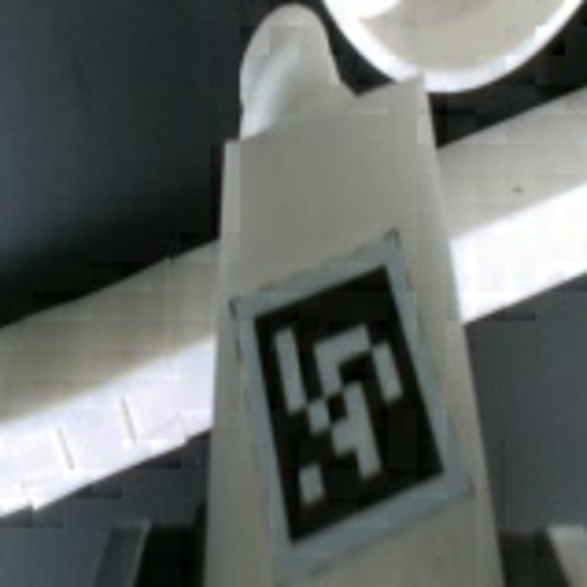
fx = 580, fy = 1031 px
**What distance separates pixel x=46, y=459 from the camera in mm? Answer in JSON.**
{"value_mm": 186}

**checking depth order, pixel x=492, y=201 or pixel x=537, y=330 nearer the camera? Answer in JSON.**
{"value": "pixel x=492, y=201"}

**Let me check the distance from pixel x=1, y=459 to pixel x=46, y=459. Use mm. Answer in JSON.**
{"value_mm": 13}

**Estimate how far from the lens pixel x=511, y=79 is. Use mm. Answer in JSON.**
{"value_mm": 195}

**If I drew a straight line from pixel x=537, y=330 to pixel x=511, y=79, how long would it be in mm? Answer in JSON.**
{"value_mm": 70}

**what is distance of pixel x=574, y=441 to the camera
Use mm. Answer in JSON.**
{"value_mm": 263}

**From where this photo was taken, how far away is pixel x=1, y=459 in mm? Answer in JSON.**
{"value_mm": 184}

